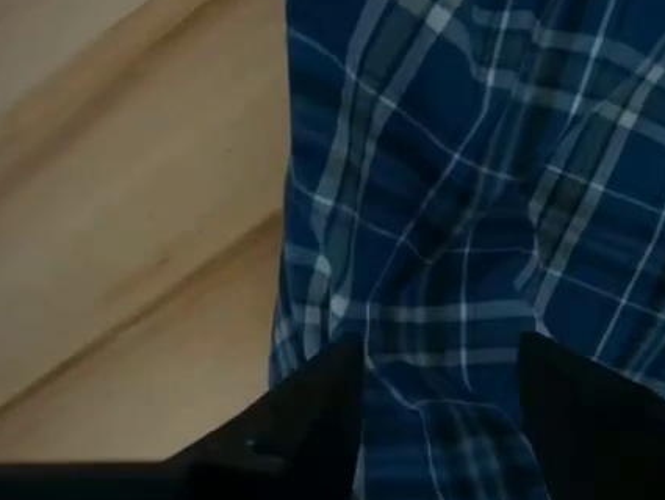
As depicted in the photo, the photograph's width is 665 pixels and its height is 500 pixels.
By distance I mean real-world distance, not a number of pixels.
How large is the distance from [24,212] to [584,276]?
23.4 centimetres

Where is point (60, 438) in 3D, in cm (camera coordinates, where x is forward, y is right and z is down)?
(23.4, -11.8, 8.2)

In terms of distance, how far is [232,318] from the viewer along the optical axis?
0.223 m

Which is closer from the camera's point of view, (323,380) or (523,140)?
(323,380)

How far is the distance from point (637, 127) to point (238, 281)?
175 mm

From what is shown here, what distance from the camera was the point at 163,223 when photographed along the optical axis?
0.223 meters

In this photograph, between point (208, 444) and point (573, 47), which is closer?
point (208, 444)

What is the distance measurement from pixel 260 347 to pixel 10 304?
108mm

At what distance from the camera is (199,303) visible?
0.223 m

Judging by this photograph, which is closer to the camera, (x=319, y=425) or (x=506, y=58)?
(x=319, y=425)

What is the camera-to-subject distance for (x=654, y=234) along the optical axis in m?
0.191

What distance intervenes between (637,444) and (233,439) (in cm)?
4.9

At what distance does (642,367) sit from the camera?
19.7 cm

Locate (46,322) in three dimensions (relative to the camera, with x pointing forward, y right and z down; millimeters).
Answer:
(232, -121, 31)

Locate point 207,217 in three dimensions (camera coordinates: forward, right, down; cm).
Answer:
(22.0, -5.1, -1.4)

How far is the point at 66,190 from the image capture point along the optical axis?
0.225 m

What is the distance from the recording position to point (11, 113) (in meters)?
0.225

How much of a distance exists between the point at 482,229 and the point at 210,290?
0.116 metres

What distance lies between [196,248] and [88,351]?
66 millimetres

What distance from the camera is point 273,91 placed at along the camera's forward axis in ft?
0.695

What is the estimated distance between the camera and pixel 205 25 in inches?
8.33
